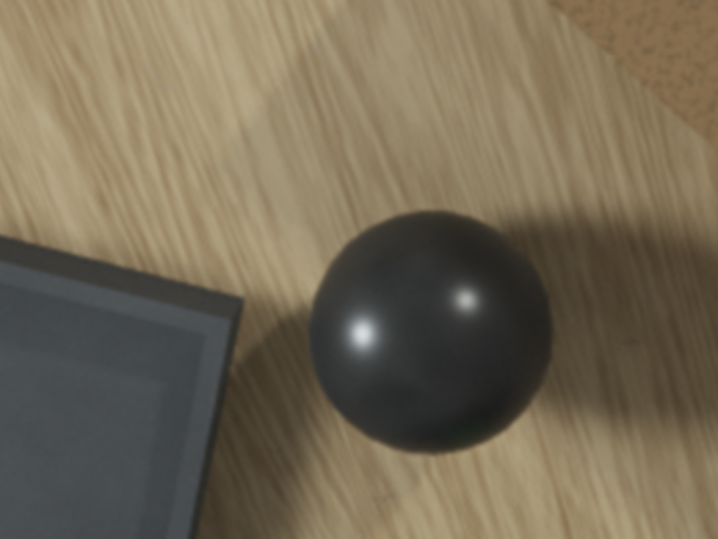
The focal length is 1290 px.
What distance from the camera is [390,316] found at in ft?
0.898

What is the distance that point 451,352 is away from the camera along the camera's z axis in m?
0.272

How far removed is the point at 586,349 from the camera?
32.6cm

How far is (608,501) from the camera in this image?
340mm

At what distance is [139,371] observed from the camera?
0.342 metres

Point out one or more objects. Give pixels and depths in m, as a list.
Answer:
- ball (432, 333): 0.272 m
